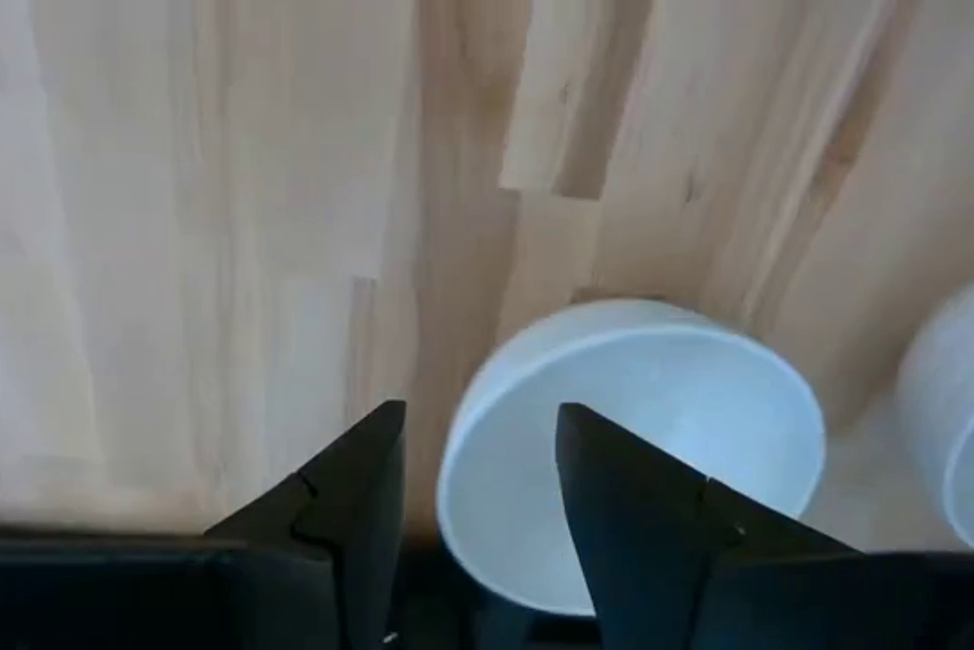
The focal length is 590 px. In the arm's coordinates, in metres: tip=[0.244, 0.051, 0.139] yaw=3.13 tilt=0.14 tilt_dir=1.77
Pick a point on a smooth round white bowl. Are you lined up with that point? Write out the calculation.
Smooth round white bowl: pixel (953, 387)
Where the gripper would land: (453, 204)
Gap right in the picture ≈ 0.197 m
Gap up in the picture ≈ -0.059 m
Picture right, in the arm's axes = (cos(yaw), sin(yaw)) = (cos(3.13), sin(3.13)) = (-1.000, 0.012)
Picture up, in the arm's axes = (-sin(yaw), cos(yaw)) = (-0.012, -1.000)
Move = gap right × picture right + gap up × picture up = 0.197 × (-1.000, 0.012) + (-0.059) × (-0.012, -1.000) = (-0.196, 0.061) m
New position = tip + move = (0.244, 0.051) + (-0.196, 0.061) = (0.048, 0.112) m
Distance to move = √((-0.196)² + 0.061²) = 0.205 m
Lined up (within 0.02 m)? 0.205 ≥ 0.02, so no
